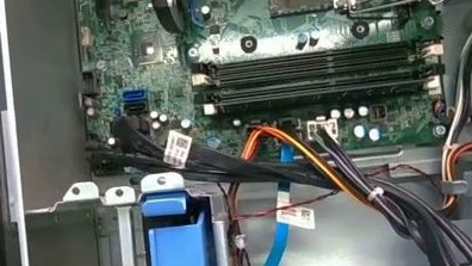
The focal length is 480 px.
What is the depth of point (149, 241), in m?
0.190
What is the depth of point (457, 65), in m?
0.315
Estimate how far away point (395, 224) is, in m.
0.263
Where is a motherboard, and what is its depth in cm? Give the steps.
Position in the image: (234, 16)
Opposite edges: (80, 26), (440, 26)
Size in pixels = 440 - 80 = 360 px
Real size ≈ 24.8 cm
Distance = focal length · real size / size in pixels = 480 · 24.8 / 360 = 33.1 cm
